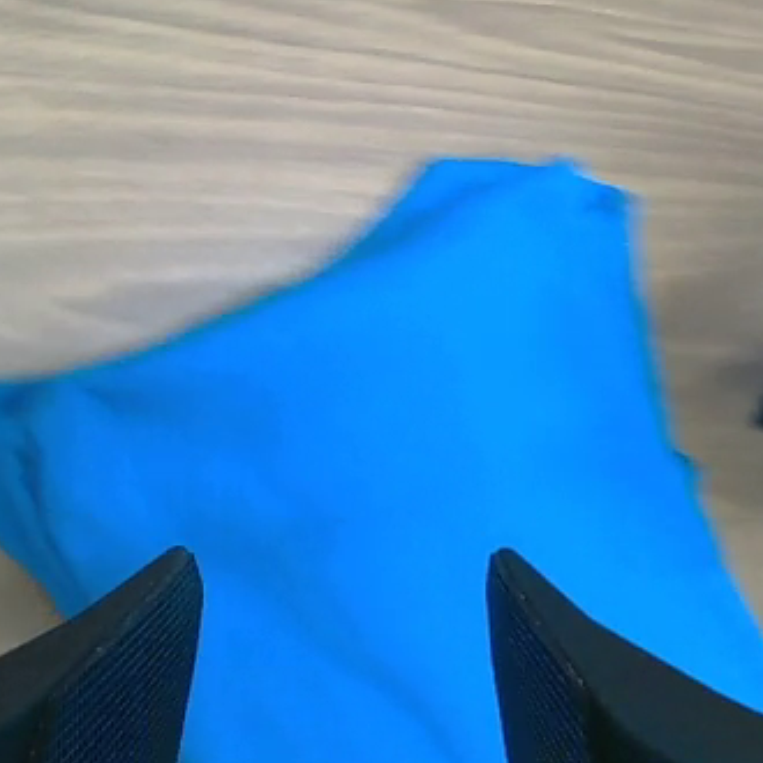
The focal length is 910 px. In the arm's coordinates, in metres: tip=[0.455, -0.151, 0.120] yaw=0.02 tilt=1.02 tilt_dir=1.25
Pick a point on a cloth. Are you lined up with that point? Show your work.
Cloth: pixel (440, 403)
Spot straight below the gripper: (198, 537)
Error right in the picture ≈ 0.072 m
Error up in the picture ≈ 0.036 m
Picture right, in the arm's axes = (cos(yaw), sin(yaw)) = (cos(0.02), sin(0.02)) = (1.000, 0.020)
Picture up, in the arm's axes = (-sin(yaw), cos(yaw)) = (-0.020, 1.000)
Move = error right × picture right + error up × picture up = 0.072 × (1.000, 0.020) + 0.036 × (-0.020, 1.000) = (0.071, 0.037) m
Target = tip + move = (0.455, -0.151) + (0.071, 0.037) = (0.526, -0.114) m
Length of the move = √(0.071² + 0.037²) = 0.080 m
Lined up (within 0.02 m)? 0.080 ≥ 0.02, so no
